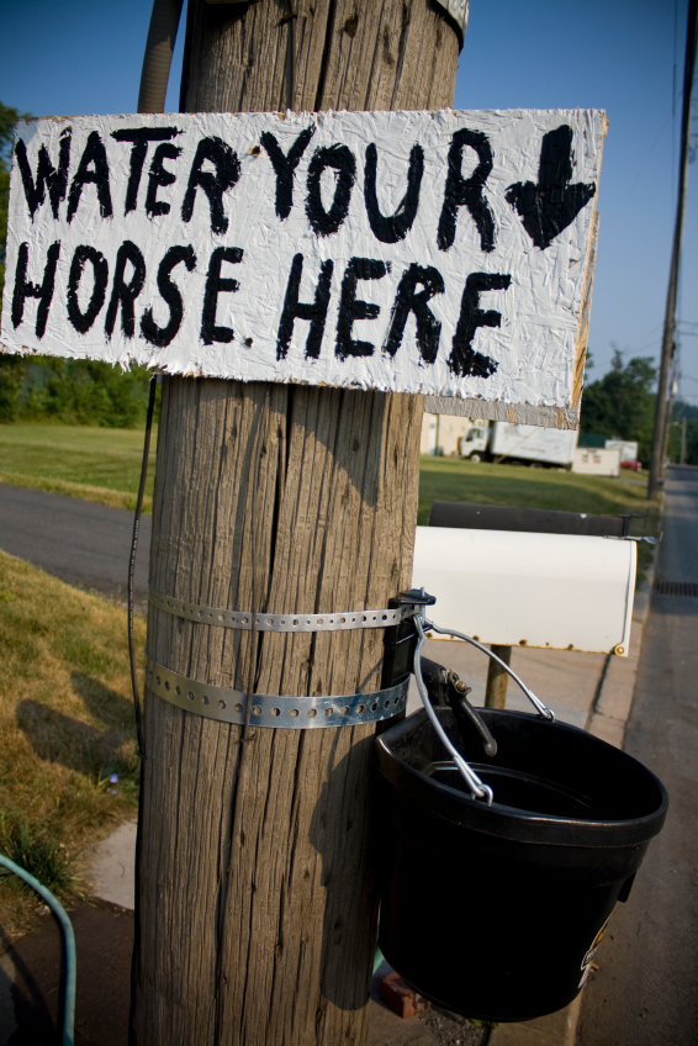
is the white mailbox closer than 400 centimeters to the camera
yes
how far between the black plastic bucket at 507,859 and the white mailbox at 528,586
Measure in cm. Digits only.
99.2
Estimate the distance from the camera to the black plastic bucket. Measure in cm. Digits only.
92.6
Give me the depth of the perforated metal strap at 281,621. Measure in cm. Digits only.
102.3
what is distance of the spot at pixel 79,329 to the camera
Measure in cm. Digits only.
104.2
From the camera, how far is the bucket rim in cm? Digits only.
91.5
